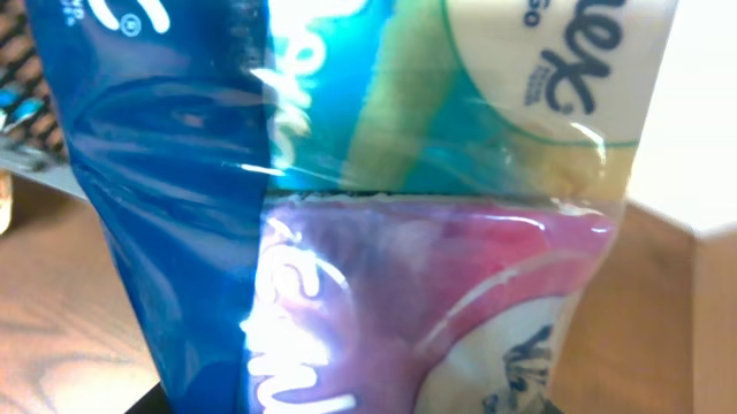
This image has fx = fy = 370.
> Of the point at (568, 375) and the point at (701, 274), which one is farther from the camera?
The point at (701, 274)
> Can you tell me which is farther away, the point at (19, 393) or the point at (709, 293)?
The point at (709, 293)
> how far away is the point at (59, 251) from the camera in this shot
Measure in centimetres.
44.6 centimetres
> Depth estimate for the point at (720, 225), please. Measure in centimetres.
62.1 centimetres
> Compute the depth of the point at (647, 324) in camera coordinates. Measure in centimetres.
56.8 centimetres
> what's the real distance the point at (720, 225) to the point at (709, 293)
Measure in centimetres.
12.2 centimetres
